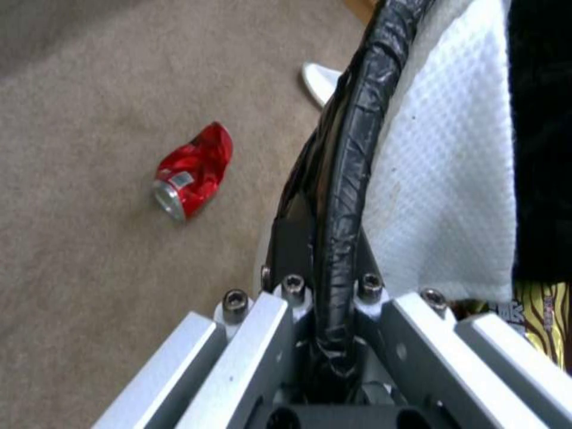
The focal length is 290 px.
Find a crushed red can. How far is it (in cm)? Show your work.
Pixel: (193, 170)
Opposite edges: (175, 150), (217, 190)
Size in the image = sqrt((217 - 175)**2 + (190 - 150)**2) = 58 px
Real size ~ 7.8 cm
Depth = focal length * real size / size in the image = 290 * 7.8 / 58 = 39.0 cm
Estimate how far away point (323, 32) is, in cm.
84.8
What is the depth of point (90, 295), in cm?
32.5
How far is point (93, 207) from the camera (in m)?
0.360
